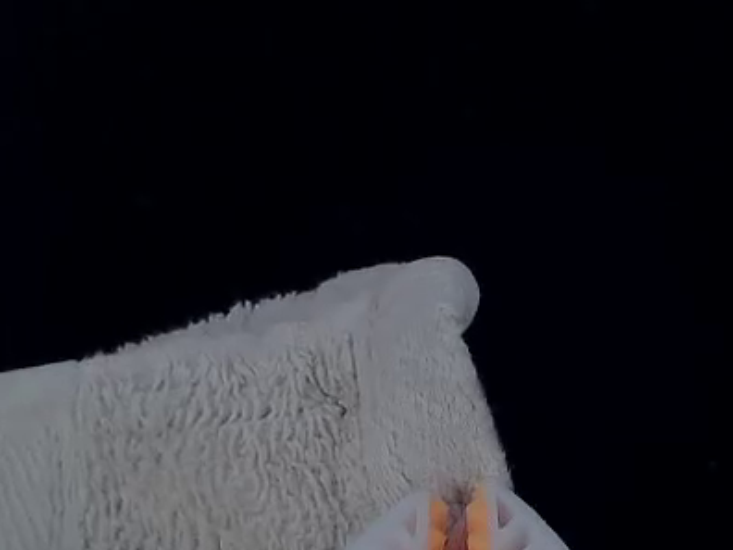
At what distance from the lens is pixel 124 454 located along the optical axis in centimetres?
14.7

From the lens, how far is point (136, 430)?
14.9 centimetres

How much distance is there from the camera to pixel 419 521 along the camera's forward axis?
116 mm

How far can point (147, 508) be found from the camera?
0.14 m

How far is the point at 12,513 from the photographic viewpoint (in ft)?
0.47

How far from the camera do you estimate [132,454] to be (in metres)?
0.15

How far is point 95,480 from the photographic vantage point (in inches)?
5.69

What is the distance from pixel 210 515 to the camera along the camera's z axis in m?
0.14
